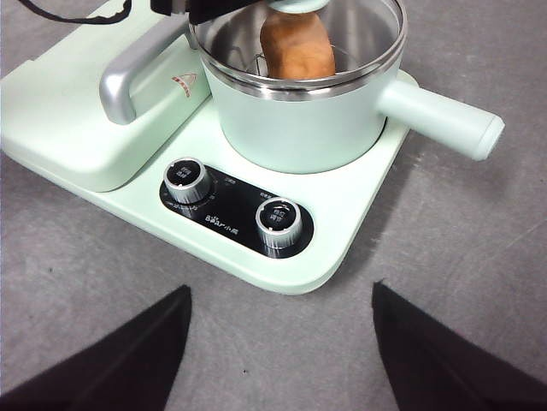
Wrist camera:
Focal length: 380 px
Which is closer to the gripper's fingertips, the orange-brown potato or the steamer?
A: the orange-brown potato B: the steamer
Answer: B
